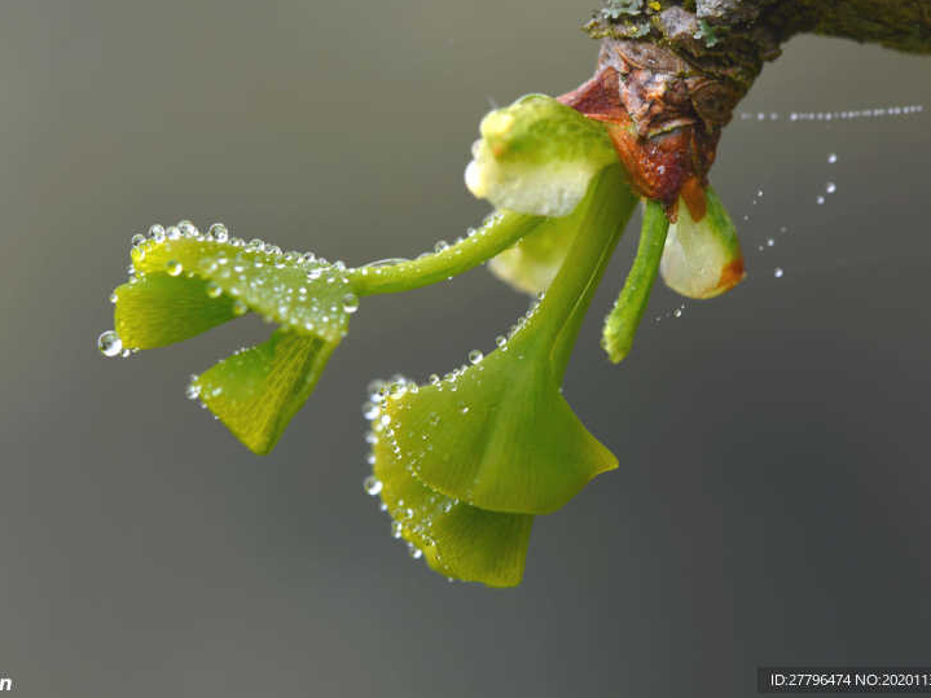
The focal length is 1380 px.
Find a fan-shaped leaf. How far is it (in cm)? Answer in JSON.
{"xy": [255, 276], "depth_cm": 5.3}
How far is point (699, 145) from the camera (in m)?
0.06
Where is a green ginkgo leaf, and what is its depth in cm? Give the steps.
Pixel: (515, 390)
Endpoints: (460, 499), (624, 178)
Apparent size = sqrt((624 - 460)^2 + (499 - 178)^2) = 360 px
Actual size ≈ 1.5 cm
Distance from the camera = focal length * actual size / apparent size = 1380 * 1.5 / 360 = 5.8 cm
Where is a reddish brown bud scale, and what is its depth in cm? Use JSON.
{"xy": [657, 115], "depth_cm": 5.7}
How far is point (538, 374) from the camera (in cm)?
5.8
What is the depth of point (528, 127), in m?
0.06
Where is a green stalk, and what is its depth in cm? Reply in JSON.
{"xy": [582, 268], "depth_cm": 6.0}
